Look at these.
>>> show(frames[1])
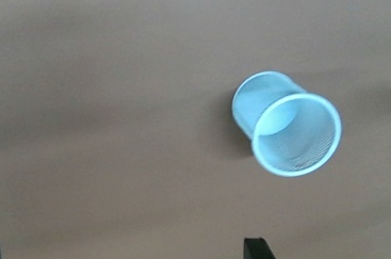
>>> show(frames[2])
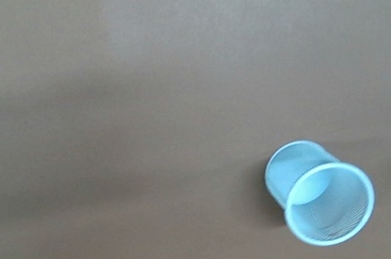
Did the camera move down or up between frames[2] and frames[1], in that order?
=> down
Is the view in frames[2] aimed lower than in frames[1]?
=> no
